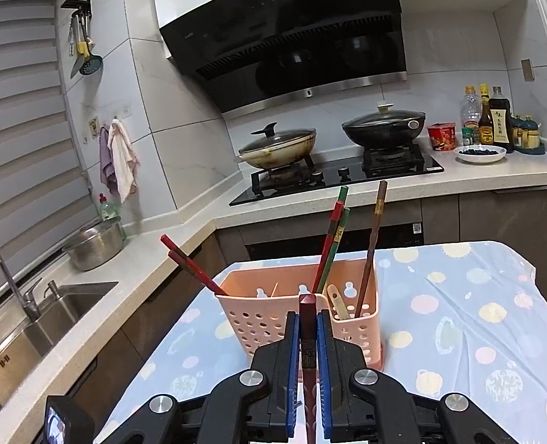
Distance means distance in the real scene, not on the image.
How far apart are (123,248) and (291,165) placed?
745mm

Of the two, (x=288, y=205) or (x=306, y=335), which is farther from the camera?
(x=288, y=205)

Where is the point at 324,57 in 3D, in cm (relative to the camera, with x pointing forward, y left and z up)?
(108.7, -19.2, 70.6)

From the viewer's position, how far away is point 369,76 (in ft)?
3.687

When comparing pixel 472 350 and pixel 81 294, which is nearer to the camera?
pixel 472 350

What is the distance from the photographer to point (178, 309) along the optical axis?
2.573ft

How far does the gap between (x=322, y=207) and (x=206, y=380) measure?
0.607m

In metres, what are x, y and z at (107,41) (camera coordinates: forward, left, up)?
(0.849, 0.673, 0.718)

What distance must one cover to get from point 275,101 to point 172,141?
533 mm

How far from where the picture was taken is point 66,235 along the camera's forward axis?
1.006 meters

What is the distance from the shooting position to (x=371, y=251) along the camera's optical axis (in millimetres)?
315

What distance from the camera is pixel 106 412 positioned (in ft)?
1.520

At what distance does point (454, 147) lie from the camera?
3.422ft

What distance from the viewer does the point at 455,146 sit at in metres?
1.046

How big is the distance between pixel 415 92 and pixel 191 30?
3.283 ft

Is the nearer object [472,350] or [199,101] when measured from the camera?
[472,350]

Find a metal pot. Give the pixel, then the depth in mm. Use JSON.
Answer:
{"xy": [96, 241], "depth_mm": 913}

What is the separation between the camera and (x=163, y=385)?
1.301 feet

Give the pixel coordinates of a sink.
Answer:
(20, 347)

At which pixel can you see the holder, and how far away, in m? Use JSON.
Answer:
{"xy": [268, 314], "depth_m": 0.313}
